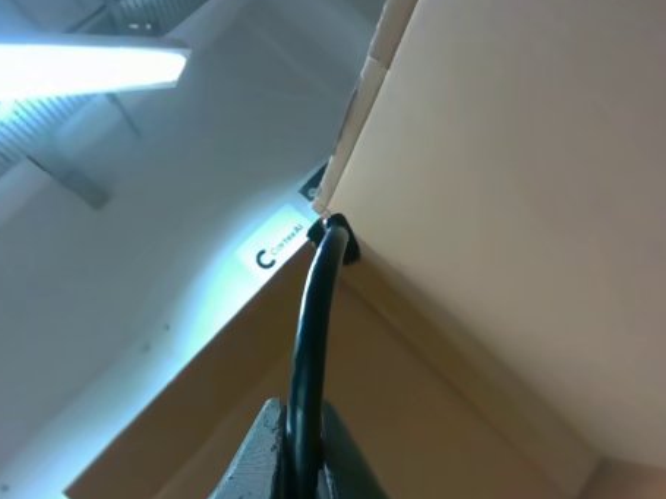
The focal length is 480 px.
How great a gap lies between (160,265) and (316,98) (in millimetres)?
1130

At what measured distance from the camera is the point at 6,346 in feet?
6.97

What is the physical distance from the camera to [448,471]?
3.125 feet

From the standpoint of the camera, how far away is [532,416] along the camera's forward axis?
39.12 inches

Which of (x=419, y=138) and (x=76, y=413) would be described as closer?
(x=419, y=138)

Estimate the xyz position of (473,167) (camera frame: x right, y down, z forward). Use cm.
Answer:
(17.8, -10.5, 61.7)

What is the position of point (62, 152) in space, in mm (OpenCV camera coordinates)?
(-1274, -455, 2141)

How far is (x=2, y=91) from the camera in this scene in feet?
4.35

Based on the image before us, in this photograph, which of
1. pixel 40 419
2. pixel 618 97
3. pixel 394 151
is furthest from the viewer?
pixel 40 419

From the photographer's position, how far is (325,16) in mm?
2463

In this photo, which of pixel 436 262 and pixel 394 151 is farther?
pixel 436 262

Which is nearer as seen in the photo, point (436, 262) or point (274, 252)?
point (436, 262)

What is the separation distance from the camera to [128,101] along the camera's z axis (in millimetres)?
2345

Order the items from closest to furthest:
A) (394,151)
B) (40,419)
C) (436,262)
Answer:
(394,151) → (436,262) → (40,419)

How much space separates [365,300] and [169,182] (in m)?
1.60

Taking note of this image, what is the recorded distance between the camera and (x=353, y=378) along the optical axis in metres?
0.99

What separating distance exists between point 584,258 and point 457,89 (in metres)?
0.26

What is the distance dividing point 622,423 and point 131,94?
2.42 meters

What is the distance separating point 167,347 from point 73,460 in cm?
63.9

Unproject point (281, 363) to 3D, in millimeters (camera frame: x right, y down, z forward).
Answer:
(-108, 237, 985)

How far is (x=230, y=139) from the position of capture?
2.34 metres

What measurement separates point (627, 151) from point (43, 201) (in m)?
2.49

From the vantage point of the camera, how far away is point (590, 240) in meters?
0.56
